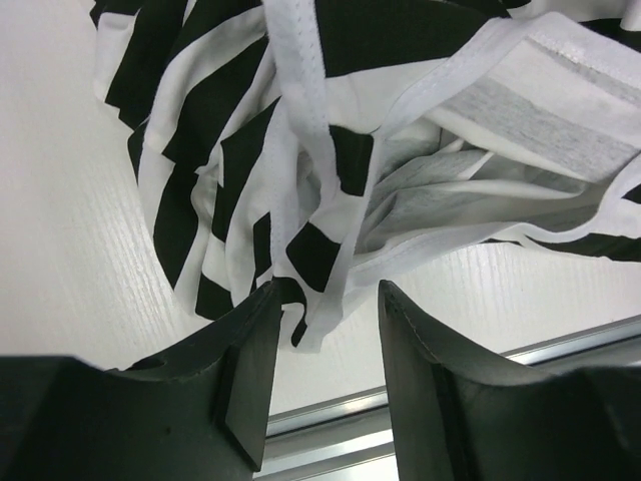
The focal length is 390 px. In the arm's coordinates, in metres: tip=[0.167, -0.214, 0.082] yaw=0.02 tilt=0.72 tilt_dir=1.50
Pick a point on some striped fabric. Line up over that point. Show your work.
Striped fabric: pixel (324, 145)
Going straight down, the gripper lands at: (327, 291)
Error right in the picture: about -0.003 m
Error up in the picture: about 0.052 m
Picture right, in the arm's axes = (cos(yaw), sin(yaw)) = (cos(0.02), sin(0.02)) = (1.000, 0.020)
Picture up, in the arm's axes = (-sin(yaw), cos(yaw)) = (-0.020, 1.000)
Move = error right * picture right + error up * picture up = -0.003 * (1.000, 0.020) + 0.052 * (-0.020, 1.000) = (-0.004, 0.052) m
Goal = tip + move = (0.167, -0.214) + (-0.004, 0.052) = (0.163, -0.162) m
Length of the move = sqrt((-0.004)^2 + 0.052^2) = 0.052 m
Lined up already (within 0.02 m)? 0.052 >= 0.02, so no
